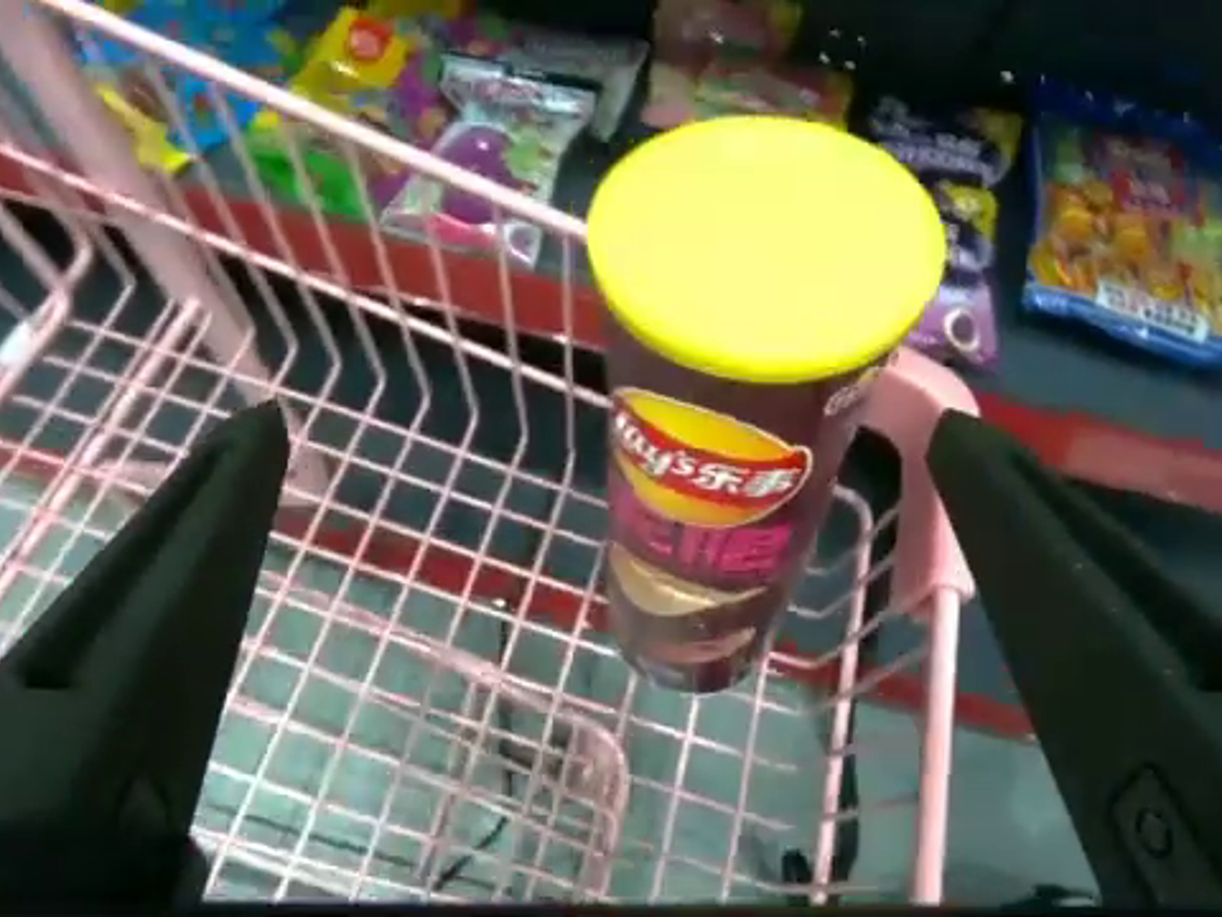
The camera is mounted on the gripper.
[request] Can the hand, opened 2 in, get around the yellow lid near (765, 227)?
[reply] no
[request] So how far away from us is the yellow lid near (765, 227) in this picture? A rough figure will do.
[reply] I'd estimate 17 cm.
